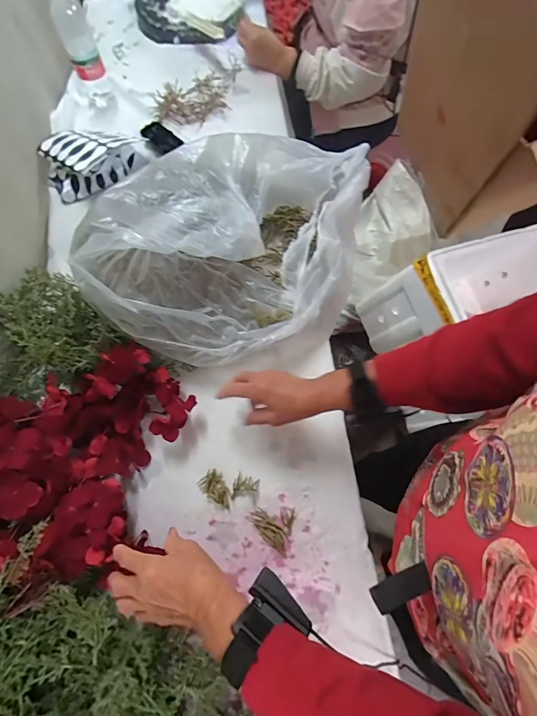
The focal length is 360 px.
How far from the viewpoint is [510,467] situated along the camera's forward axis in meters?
0.257

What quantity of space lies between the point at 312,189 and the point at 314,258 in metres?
0.128

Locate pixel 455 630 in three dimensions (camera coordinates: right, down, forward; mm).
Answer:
(156, 227, 300)

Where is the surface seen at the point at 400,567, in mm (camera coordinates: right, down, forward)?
(173, 274, 469)

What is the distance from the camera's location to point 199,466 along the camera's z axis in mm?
546

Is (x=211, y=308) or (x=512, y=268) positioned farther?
(x=512, y=268)

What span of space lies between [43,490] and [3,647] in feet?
0.509

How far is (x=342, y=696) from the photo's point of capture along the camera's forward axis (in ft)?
0.938

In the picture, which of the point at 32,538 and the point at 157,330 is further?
the point at 157,330

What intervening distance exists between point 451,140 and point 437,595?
1.765 feet

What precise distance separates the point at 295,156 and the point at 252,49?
0.437 metres

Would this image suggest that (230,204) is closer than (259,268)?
Yes

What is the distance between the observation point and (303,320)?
55.5cm

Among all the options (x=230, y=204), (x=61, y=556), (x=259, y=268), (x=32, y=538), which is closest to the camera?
(x=32, y=538)

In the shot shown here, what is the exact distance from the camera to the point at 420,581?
1.188 ft

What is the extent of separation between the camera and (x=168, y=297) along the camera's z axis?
557 mm

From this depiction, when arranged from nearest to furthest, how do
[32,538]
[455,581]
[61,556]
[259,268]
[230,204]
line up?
[455,581]
[32,538]
[61,556]
[230,204]
[259,268]

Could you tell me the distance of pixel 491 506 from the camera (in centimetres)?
27.2

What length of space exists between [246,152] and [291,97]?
49.1 cm

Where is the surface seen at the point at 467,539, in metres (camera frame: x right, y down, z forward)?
(0.162, 0.148, 0.292)

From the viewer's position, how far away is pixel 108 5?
39.71 inches

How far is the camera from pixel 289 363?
621 mm

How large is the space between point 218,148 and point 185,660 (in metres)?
0.742
